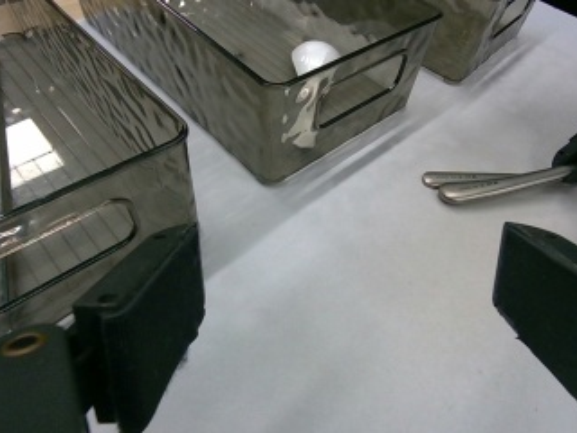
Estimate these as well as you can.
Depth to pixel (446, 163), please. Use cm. 27.8
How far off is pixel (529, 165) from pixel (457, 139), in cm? 5.7
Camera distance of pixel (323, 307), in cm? 20.6
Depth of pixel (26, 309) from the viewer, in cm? 17.1
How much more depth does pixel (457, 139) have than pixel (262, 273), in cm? 7.8
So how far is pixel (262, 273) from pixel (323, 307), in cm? 3.8
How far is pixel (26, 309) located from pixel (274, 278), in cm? 11.1
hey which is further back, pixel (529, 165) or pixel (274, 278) pixel (529, 165)
